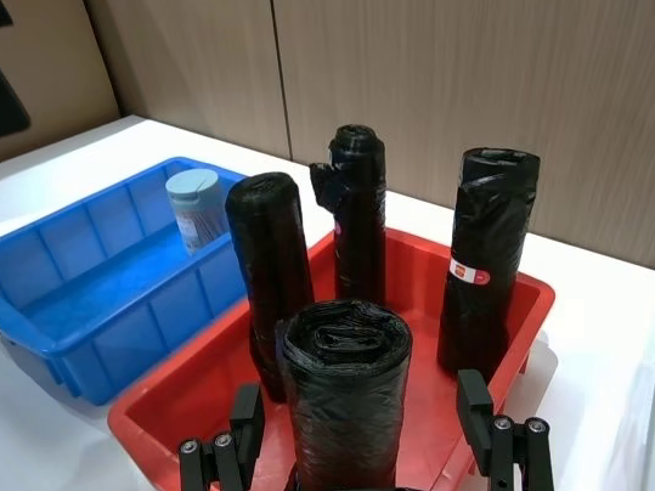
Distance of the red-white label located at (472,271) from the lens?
30.1 centimetres
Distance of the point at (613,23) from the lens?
36.1 centimetres
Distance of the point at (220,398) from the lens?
32.7 centimetres
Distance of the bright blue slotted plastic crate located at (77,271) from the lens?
47.6 centimetres
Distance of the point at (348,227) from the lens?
35.1 centimetres
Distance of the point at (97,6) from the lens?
75.6 centimetres
